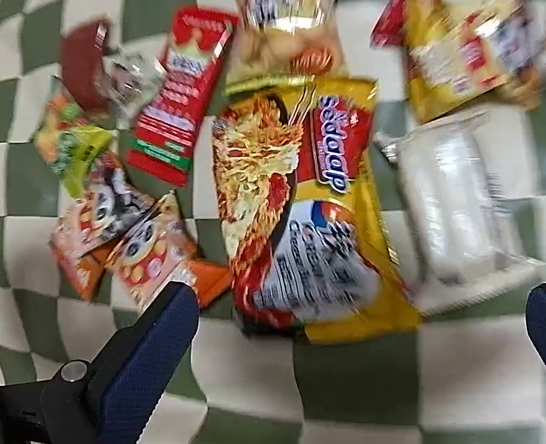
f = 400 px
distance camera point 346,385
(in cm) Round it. 26 cm
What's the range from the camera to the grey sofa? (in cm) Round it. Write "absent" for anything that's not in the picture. absent
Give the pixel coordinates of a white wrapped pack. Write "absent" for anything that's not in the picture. 455,199
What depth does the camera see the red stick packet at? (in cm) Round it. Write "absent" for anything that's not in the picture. 29 cm
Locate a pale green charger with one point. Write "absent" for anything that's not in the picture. absent
